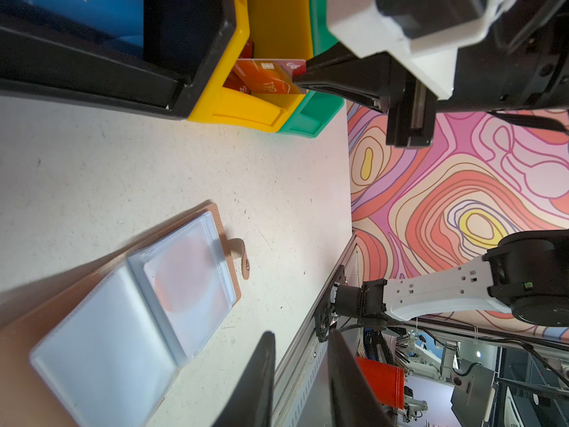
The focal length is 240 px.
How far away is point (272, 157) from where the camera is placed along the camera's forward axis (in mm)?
322

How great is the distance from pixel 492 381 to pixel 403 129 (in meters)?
0.85

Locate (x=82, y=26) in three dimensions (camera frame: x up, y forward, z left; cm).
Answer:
(8.7, 12.6, 10.0)

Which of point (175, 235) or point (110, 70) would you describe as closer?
point (110, 70)

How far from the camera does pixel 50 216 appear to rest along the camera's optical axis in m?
0.13

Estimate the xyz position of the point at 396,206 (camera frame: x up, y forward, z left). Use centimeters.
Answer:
(2.1, 72.3, -35.4)

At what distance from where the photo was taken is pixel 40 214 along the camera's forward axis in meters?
0.13

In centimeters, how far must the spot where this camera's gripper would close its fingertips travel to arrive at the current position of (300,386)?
38.3

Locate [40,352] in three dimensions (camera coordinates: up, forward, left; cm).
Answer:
(-5.5, 11.1, 10.3)

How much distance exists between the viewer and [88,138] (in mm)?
145

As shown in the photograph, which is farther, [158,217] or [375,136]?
[375,136]

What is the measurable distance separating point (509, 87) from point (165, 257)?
23.7 cm

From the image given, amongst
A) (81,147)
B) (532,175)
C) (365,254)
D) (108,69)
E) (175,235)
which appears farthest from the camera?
(365,254)

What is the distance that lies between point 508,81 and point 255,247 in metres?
0.26

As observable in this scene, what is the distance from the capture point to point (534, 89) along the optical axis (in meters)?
0.12

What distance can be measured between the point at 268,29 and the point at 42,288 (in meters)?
0.26

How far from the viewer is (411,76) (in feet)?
0.45

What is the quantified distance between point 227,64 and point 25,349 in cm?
17.2

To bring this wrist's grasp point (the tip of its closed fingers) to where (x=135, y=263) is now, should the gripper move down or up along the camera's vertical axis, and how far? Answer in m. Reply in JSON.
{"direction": "up", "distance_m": 0.019}

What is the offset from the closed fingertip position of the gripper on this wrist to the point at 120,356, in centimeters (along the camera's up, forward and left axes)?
(-2.9, 5.5, 10.2)

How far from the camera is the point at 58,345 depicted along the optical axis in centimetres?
11.7

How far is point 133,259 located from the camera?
163 mm

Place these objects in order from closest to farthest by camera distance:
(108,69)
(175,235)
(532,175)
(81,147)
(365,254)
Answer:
1. (108,69)
2. (81,147)
3. (175,235)
4. (532,175)
5. (365,254)

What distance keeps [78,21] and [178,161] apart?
0.09 m

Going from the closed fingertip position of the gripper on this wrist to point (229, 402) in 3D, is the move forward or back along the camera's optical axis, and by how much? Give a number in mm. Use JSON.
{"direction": "back", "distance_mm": 31}

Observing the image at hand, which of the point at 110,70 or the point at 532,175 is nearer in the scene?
the point at 110,70

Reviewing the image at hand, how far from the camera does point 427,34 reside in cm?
8.2
